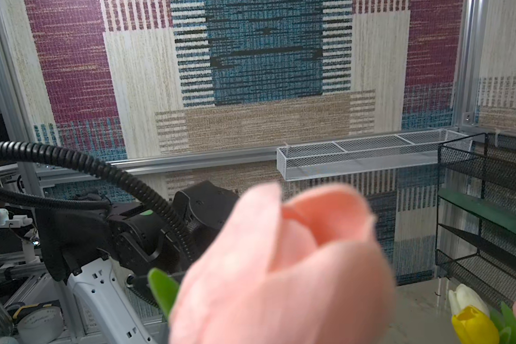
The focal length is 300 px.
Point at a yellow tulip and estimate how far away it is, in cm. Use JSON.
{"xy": [477, 333], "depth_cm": 28.7}
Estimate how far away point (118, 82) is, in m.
0.642
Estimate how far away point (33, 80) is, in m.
0.617
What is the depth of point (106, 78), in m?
0.637
